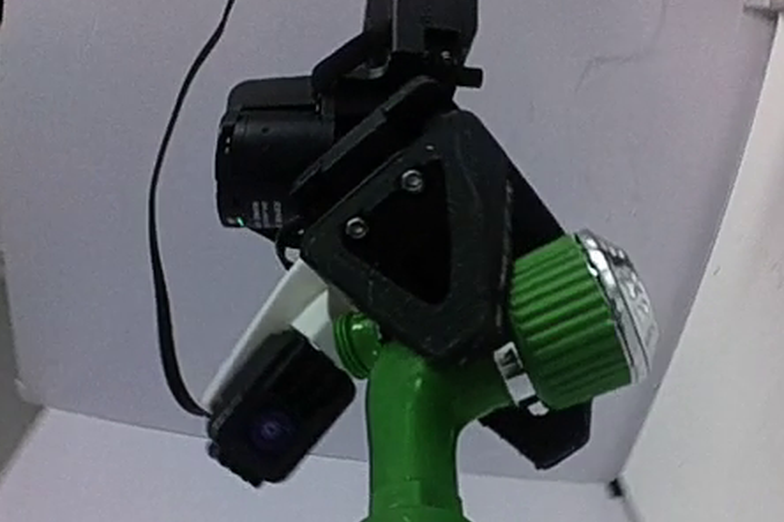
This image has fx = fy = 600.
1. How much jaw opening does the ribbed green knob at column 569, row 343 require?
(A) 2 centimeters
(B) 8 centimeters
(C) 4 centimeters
(A)
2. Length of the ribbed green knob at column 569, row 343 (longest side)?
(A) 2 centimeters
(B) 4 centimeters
(B)
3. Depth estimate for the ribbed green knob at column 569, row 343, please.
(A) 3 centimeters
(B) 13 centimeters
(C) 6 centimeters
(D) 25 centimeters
(B)
